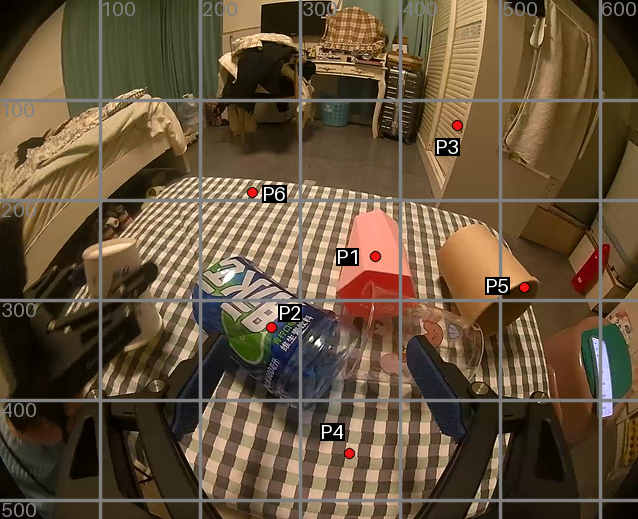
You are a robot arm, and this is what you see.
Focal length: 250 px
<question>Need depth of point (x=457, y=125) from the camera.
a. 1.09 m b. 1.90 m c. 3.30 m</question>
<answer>a.</answer>
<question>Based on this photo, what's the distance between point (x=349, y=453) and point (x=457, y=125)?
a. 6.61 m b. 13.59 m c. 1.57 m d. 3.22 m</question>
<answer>c.</answer>
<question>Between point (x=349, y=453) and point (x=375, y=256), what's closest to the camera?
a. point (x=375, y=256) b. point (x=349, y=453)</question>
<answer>b.</answer>
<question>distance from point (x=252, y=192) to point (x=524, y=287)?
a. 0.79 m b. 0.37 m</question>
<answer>b.</answer>
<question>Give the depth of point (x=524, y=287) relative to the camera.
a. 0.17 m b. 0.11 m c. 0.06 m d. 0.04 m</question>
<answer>a.</answer>
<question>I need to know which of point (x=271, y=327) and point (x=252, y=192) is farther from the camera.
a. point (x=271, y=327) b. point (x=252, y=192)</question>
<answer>b.</answer>
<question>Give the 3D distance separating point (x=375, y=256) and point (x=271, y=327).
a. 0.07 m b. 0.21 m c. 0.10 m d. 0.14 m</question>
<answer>c.</answer>
